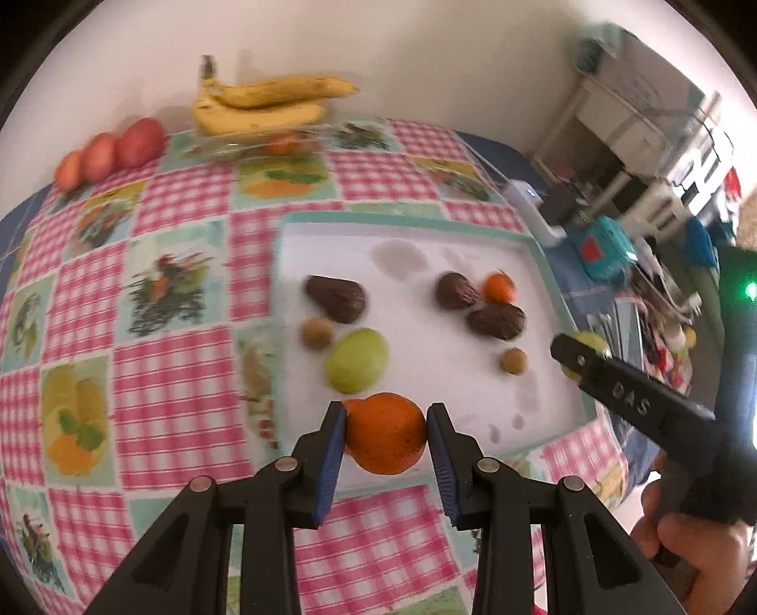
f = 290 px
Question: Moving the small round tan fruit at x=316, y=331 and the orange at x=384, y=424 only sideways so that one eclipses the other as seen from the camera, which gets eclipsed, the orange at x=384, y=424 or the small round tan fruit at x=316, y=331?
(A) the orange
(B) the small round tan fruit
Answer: B

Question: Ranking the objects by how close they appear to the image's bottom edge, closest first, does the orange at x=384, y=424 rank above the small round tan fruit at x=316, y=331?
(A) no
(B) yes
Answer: B

